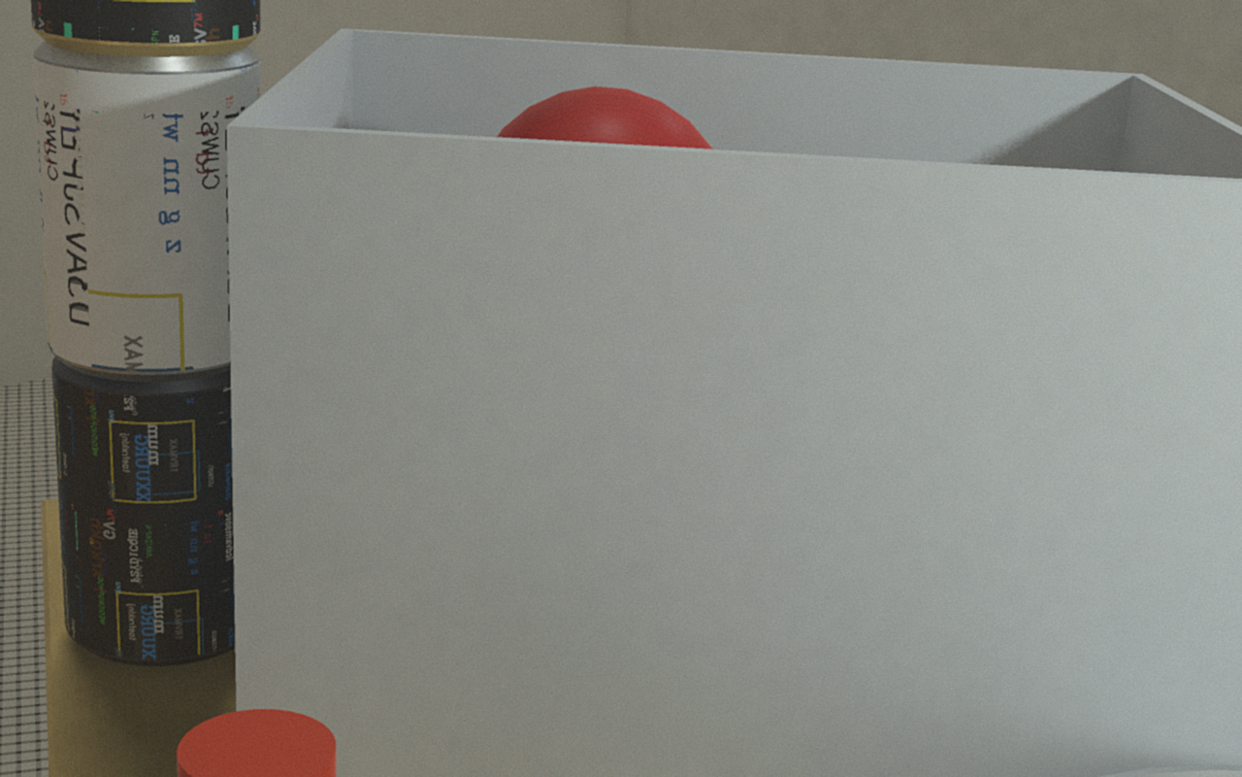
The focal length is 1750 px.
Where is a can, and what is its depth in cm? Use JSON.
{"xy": [138, 209], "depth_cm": 57.1}
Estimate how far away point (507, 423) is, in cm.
48.6
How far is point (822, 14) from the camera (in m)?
3.855
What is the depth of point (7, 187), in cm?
321.7
